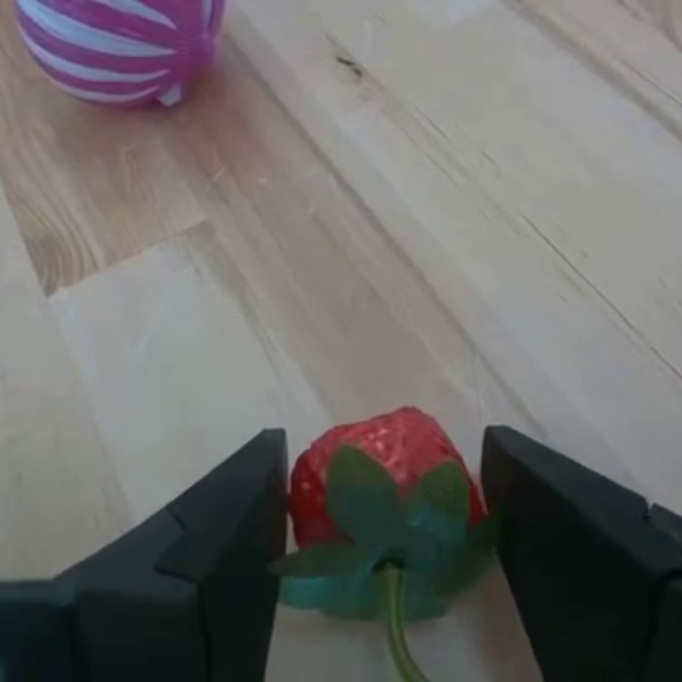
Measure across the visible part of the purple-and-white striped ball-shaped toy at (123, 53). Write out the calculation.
Real size: about 4.5 cm
Edges: (31, 53), (215, 53)
Size in the image = 215 - 31 = 184 px
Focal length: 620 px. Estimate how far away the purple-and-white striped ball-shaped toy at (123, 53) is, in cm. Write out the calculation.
Depth = focal length * real size / size in the image = 620 * 4.5 / 184 = 15.2 cm
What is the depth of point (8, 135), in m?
0.18
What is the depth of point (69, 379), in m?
0.14
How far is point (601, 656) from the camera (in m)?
0.07
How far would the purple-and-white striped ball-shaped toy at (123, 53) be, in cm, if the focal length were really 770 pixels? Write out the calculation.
Depth = focal length * real size / size in the image = 770 * 4.5 / 184 = 18.8 cm
